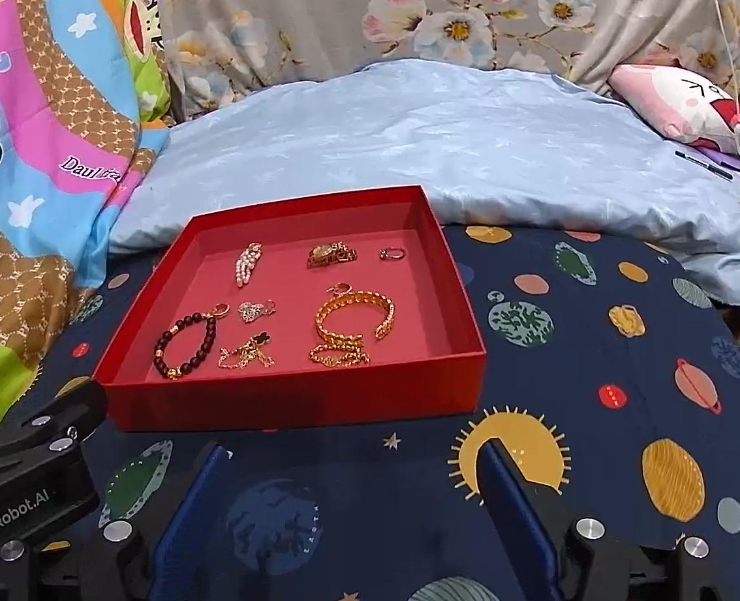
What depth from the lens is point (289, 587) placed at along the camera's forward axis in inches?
6.07

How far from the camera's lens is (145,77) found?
762mm

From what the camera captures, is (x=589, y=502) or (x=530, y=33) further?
(x=530, y=33)

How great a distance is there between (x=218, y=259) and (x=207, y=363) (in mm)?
158

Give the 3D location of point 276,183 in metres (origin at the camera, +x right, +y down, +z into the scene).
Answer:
(-0.112, -0.145, 0.470)

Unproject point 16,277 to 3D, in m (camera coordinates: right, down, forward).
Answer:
(-0.409, -0.042, 0.338)

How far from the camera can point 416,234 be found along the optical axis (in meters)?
0.404

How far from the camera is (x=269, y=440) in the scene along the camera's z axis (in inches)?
8.84

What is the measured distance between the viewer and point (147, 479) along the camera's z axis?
0.204 metres

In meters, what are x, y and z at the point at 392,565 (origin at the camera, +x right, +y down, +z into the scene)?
(0.012, 0.125, 0.162)

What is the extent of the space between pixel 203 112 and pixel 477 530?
126.2 cm

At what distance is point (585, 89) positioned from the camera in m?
0.914

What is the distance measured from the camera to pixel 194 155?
0.630 meters

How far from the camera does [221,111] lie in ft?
2.847

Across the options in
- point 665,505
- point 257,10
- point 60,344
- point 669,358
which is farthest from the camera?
point 257,10

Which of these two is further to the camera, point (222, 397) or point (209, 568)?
point (222, 397)

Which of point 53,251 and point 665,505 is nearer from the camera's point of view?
point 665,505

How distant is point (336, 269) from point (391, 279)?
0.055 metres

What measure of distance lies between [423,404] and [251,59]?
3.717 feet

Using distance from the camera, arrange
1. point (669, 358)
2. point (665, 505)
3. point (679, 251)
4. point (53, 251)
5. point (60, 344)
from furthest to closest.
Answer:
point (679, 251) → point (53, 251) → point (60, 344) → point (669, 358) → point (665, 505)

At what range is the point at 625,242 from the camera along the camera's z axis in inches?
15.23

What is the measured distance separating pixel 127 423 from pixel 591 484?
29.0 centimetres

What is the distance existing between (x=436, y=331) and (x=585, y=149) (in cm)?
48.8
